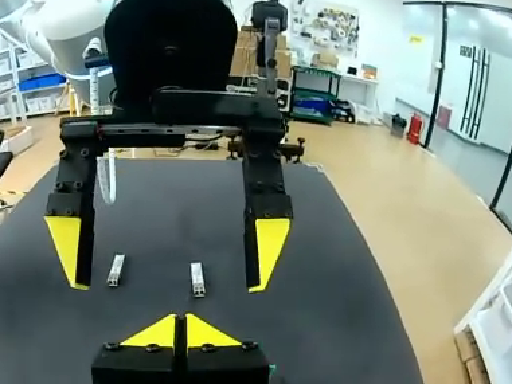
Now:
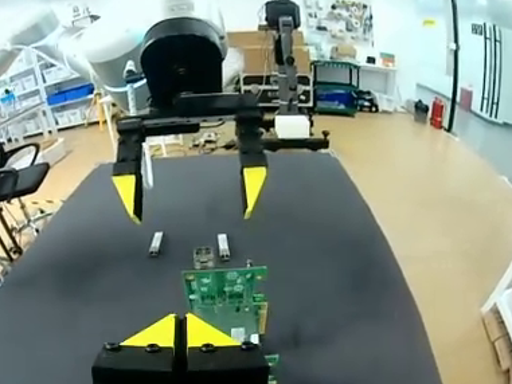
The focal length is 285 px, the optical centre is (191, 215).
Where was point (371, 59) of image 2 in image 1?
[352, 70]
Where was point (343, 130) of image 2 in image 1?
[318, 139]
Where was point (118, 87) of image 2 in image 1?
[80, 74]
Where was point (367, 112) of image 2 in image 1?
[343, 121]
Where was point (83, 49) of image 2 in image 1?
[42, 22]
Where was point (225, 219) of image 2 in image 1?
[197, 240]
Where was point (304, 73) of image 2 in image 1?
[283, 77]
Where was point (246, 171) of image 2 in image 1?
[260, 217]
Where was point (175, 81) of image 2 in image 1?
[157, 66]
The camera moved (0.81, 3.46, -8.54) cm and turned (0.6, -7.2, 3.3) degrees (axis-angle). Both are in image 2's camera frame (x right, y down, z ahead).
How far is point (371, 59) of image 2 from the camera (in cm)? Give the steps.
In image 1: (352, 70)
Lens distortion: too large to triangulate
Estimated depth: about 309.0 cm
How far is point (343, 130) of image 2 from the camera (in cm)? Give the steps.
In image 1: (318, 139)
Lens distortion: too large to triangulate
Estimated depth: about 273.6 cm
